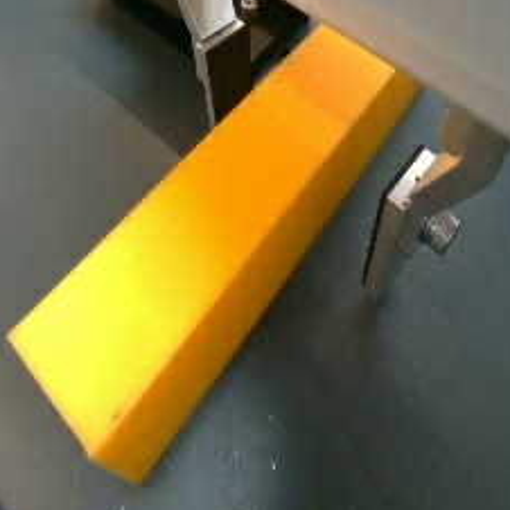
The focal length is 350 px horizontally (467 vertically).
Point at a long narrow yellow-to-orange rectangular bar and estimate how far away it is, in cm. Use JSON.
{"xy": [129, 344], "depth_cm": 9.3}
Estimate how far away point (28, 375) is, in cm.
12.6
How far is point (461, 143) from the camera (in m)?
0.08
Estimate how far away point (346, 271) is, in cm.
14.6
